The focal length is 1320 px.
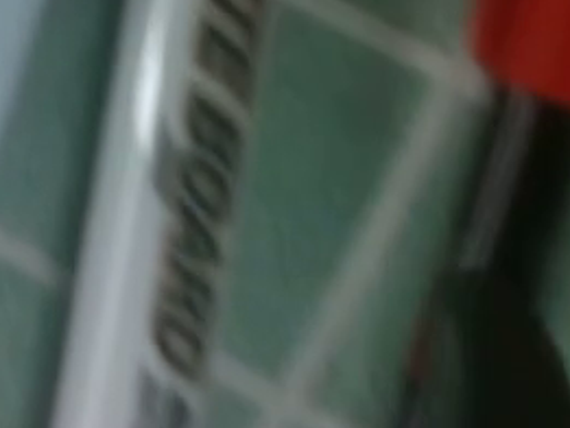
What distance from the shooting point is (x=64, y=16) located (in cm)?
14.2

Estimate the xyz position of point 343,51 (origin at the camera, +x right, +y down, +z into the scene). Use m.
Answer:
(0.006, -0.018, 0.143)

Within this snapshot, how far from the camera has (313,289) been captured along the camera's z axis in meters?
0.15

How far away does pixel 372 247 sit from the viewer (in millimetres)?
147

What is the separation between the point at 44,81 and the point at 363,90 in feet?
0.11

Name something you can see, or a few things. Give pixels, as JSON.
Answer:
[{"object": "pen", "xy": [549, 101]}]

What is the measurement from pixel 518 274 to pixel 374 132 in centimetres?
2.1

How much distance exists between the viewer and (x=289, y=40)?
143 millimetres

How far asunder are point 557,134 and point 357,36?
2.3 centimetres

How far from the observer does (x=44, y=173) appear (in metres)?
0.14

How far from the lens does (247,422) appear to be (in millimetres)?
151

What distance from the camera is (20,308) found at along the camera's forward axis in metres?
0.15

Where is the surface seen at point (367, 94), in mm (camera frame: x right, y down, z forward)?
(9, -13, 144)

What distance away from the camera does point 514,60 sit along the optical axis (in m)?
0.14
